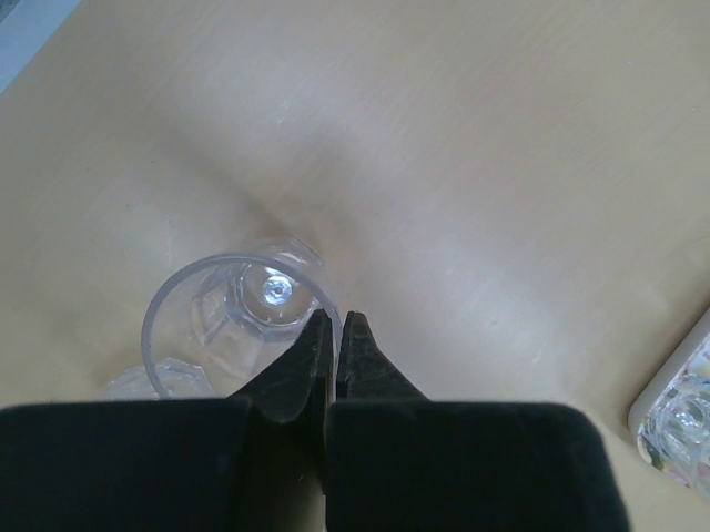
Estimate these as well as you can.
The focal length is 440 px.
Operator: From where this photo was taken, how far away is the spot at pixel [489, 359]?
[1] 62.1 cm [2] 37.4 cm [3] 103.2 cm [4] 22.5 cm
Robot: [4] 22.5 cm
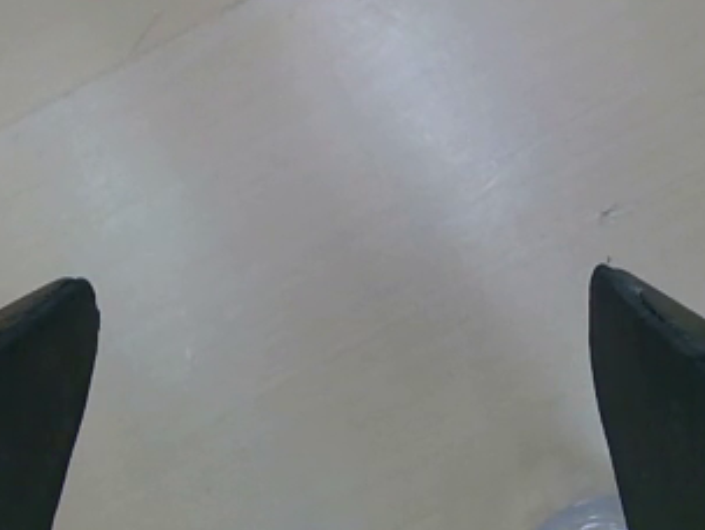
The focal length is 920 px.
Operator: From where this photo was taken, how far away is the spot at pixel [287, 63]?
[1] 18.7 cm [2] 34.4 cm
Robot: [2] 34.4 cm
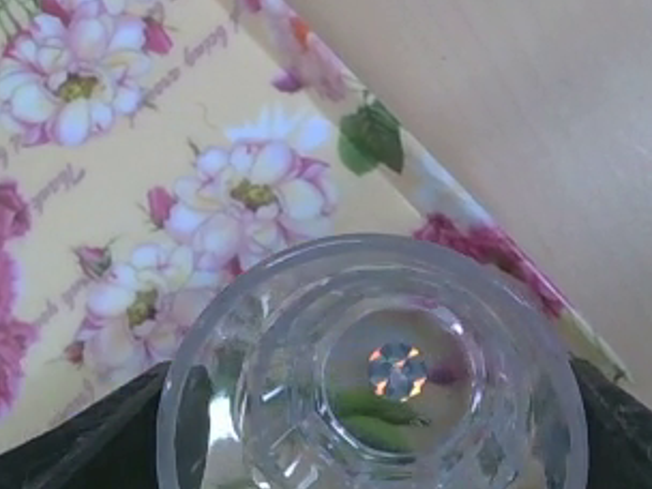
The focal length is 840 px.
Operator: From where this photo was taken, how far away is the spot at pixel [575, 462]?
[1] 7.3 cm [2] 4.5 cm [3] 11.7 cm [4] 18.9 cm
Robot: [3] 11.7 cm
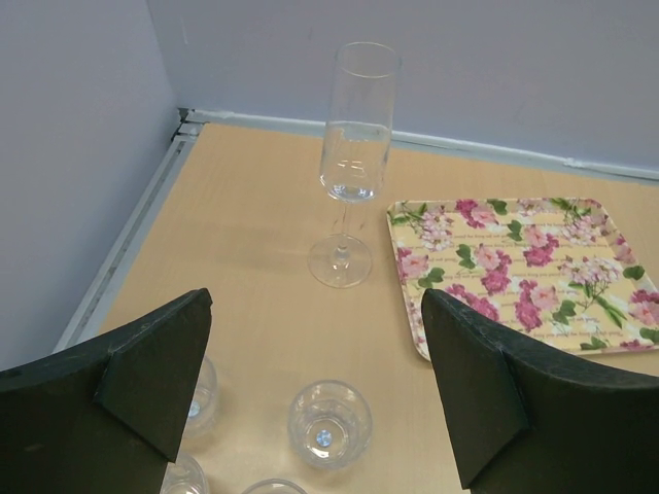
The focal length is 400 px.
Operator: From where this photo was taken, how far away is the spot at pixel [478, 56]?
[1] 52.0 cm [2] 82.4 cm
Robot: [1] 52.0 cm
